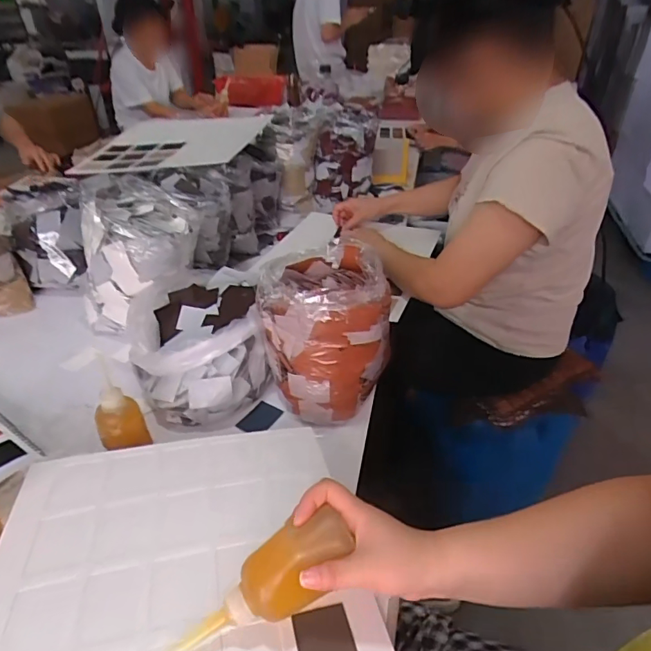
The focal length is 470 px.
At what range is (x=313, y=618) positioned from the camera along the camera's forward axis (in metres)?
0.420

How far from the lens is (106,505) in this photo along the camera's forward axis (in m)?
0.523

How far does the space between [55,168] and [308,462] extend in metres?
1.491

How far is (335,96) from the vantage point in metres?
2.612

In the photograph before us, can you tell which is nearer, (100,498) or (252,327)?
(100,498)

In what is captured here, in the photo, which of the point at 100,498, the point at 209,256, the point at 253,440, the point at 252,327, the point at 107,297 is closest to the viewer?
the point at 100,498

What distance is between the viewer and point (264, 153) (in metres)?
1.436

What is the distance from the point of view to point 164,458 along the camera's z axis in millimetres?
590

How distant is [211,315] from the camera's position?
0.797m

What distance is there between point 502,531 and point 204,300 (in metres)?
0.598

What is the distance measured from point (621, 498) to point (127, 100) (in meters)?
2.812

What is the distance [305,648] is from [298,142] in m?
1.309

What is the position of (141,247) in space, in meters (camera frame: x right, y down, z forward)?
(-0.309, -0.130, 0.797)

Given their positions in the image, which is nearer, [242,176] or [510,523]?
[510,523]

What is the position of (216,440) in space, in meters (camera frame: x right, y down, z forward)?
(-0.145, 0.153, 0.630)

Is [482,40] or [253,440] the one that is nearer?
[253,440]

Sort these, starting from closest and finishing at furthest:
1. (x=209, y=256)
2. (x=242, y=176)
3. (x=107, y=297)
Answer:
(x=107, y=297) < (x=209, y=256) < (x=242, y=176)

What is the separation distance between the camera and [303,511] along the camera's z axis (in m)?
0.412

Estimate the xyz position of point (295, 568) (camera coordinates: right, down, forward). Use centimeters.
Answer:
(-2.4, 19.7, 38.5)

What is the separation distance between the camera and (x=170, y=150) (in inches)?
49.61

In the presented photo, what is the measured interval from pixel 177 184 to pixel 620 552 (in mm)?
1038

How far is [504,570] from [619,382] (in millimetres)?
1874

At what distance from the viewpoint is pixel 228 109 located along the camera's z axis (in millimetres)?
2553
